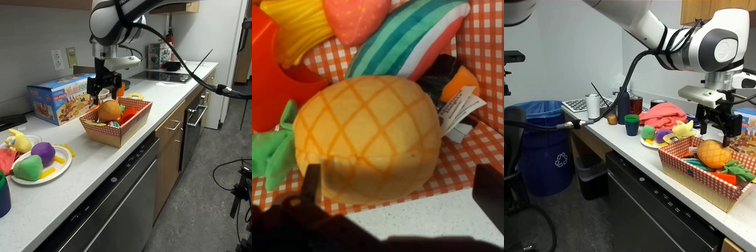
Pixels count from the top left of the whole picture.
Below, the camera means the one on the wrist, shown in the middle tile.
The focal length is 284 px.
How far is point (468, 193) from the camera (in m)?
0.326
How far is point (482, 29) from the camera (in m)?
0.205
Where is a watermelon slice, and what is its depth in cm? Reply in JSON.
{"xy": [401, 41], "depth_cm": 19.2}
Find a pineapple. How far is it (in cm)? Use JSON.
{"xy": [366, 130], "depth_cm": 15.3}
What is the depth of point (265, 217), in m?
0.113
